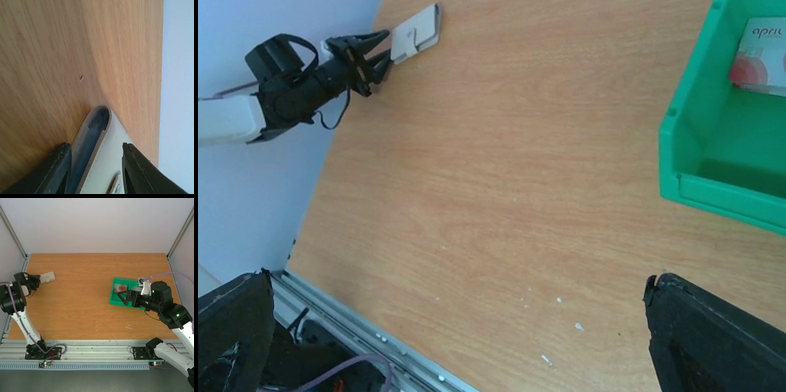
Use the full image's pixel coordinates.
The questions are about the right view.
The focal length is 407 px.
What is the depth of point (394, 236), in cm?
57.5
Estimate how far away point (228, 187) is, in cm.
73.2
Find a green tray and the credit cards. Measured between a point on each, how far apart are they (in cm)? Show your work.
Green tray: pixel (705, 186), depth ~ 29.7 cm
Credit cards: pixel (762, 55), depth ~ 31.6 cm
Gap in the image plane ~ 11.7 cm
Depth gap = 31.6 - 29.7 = 1.9 cm
Straight-line distance = sqrt(gap in the image plane**2 + depth gap**2) = sqrt(11.7**2 + 1.9**2) = 11.9 cm
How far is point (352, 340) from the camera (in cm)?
55.2
